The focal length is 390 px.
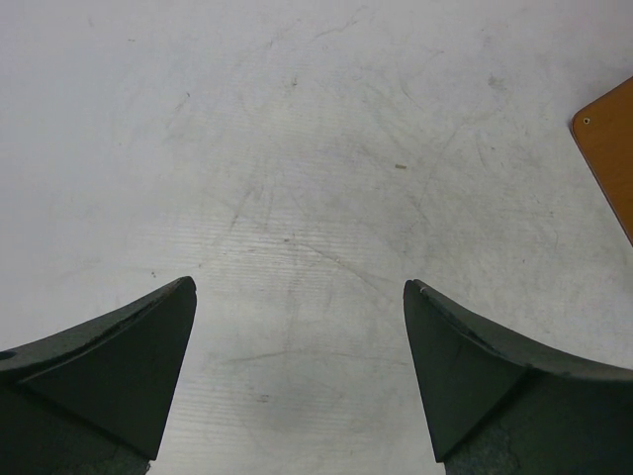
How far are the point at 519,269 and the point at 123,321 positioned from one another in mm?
339

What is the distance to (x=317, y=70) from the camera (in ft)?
1.180

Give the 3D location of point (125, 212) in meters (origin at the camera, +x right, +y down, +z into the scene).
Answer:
(-0.160, -0.025, 0.327)

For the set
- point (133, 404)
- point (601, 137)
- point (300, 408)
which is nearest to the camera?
point (133, 404)

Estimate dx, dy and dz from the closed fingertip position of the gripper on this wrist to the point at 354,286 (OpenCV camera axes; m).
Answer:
(0.039, 0.021, 0.183)

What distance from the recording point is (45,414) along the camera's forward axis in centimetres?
6.8

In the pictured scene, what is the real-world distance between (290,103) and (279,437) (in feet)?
0.938

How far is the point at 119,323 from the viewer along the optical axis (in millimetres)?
98

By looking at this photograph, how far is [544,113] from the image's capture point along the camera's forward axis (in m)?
0.371

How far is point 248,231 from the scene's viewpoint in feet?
1.092

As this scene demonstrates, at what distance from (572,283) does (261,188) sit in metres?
0.291

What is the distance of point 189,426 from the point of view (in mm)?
306

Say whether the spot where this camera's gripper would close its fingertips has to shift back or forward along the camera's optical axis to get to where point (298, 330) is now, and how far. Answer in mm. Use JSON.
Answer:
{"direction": "forward", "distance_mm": 174}

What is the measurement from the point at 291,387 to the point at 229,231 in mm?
139

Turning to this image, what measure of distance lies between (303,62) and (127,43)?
0.527 feet

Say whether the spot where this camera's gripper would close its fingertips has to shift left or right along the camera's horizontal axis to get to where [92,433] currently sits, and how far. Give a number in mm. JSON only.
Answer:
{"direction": "left", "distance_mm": 43}

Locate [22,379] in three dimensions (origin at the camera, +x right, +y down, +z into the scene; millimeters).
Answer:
(-48, 22, 63)

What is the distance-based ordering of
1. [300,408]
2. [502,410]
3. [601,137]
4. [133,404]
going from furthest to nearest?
[601,137] > [300,408] > [133,404] > [502,410]

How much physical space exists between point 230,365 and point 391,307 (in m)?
0.142

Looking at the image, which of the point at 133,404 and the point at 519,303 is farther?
the point at 519,303

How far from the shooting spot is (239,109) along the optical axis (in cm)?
34.8

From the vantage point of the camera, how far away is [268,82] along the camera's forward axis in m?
0.354

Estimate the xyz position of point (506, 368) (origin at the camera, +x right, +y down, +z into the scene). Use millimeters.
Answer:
(36, 24, 72)

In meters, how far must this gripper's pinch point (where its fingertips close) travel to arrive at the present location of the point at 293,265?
0.182

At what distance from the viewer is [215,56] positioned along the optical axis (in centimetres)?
35.4

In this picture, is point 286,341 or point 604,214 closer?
point 286,341
